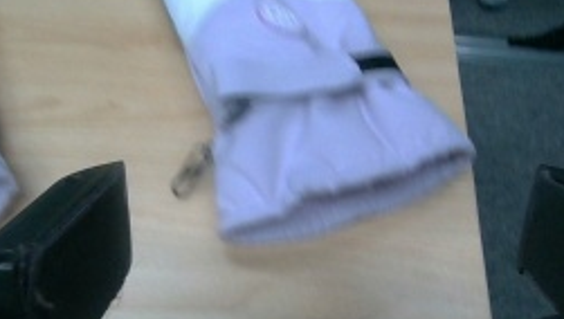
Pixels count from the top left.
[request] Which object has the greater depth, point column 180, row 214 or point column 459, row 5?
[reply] point column 459, row 5
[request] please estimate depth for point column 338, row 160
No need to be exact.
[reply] 0.21 meters
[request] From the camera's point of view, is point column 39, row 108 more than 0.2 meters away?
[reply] yes
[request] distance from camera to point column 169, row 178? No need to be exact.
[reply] 0.24 meters
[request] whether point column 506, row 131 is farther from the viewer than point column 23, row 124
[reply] yes
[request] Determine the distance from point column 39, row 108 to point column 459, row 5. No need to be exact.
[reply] 1.21 meters
